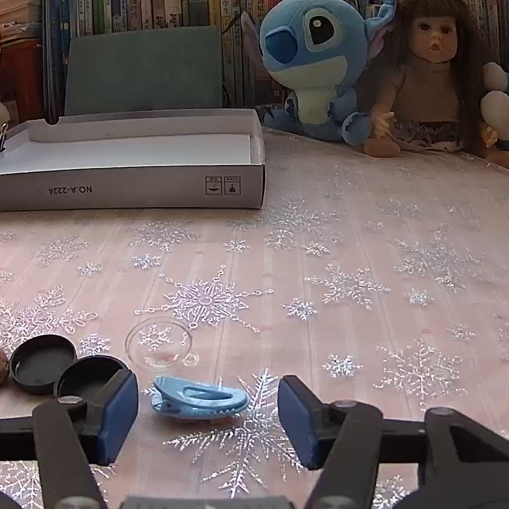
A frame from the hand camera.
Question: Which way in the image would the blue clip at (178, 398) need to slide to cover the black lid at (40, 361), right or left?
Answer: left

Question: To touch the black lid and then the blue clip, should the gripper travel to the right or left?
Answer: right

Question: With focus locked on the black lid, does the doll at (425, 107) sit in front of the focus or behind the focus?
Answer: behind the focus

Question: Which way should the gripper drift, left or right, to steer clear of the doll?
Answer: left

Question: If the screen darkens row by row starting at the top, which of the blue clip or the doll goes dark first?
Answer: the doll

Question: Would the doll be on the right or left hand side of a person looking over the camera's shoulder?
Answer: right

